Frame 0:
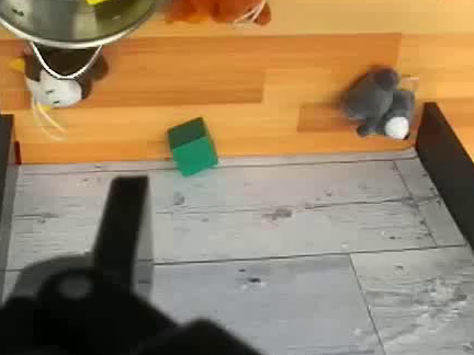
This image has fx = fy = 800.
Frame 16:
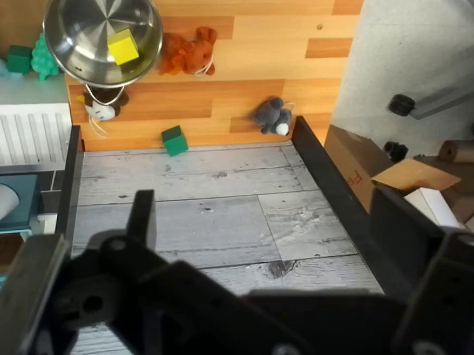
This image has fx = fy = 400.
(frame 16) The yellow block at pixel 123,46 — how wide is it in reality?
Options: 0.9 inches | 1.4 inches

1.4 inches

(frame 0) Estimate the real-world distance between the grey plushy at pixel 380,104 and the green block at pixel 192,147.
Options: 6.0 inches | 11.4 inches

6.0 inches

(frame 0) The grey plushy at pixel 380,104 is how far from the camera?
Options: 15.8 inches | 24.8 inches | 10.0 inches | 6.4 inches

24.8 inches

